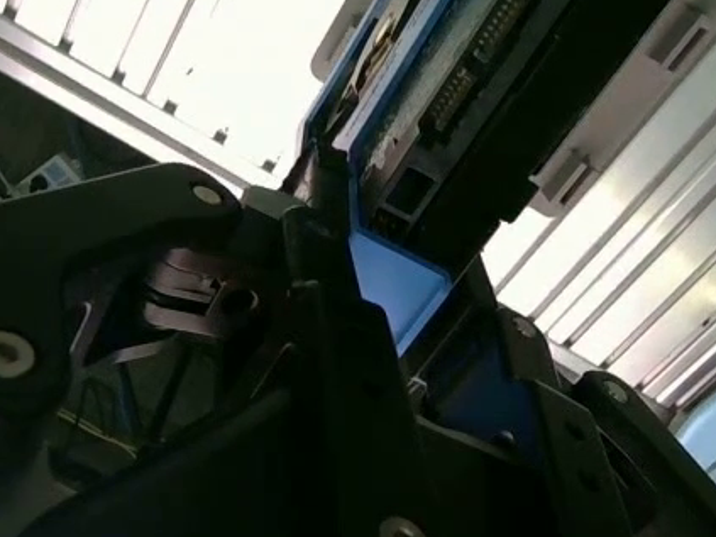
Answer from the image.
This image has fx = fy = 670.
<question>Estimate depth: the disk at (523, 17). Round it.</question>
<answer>about 0.11 meters</answer>
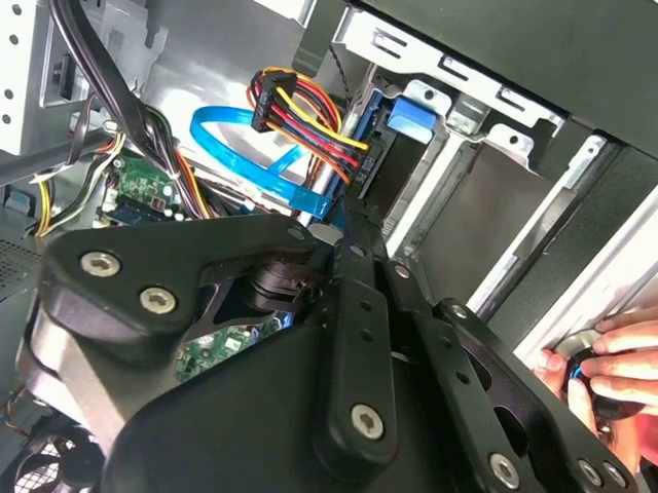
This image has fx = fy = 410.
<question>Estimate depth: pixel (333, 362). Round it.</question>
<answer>about 0.07 meters</answer>
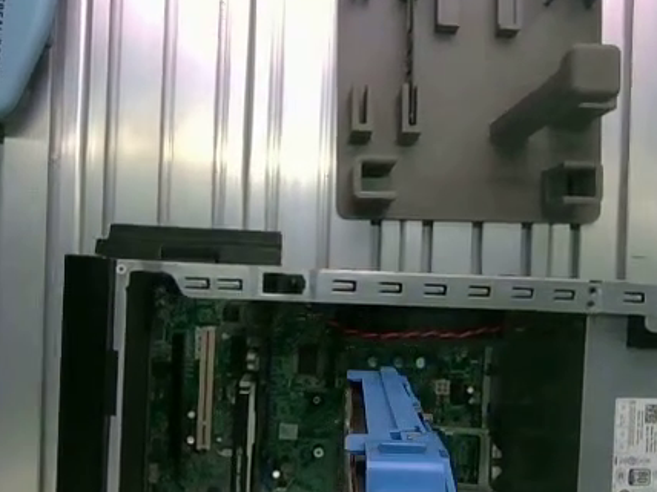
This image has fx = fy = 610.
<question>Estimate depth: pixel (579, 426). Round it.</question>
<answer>about 0.31 meters</answer>
